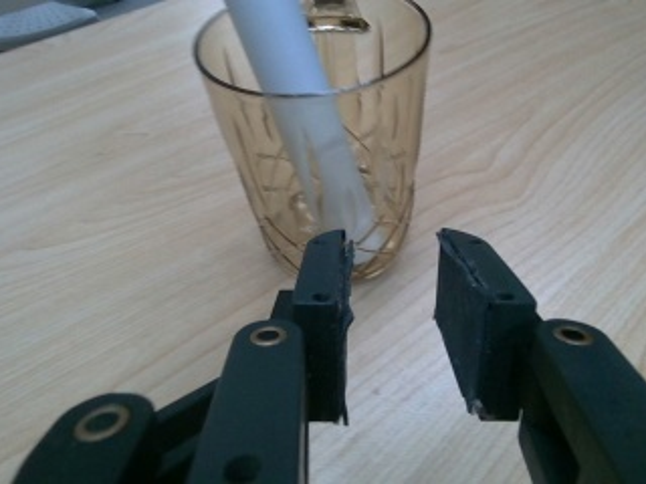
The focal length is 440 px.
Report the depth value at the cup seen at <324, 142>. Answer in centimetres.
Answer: It's 13.6 centimetres away.
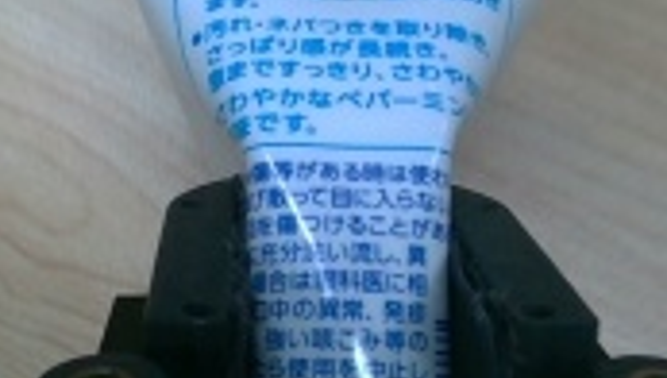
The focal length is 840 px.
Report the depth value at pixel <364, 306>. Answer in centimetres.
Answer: It's 8.7 centimetres away.
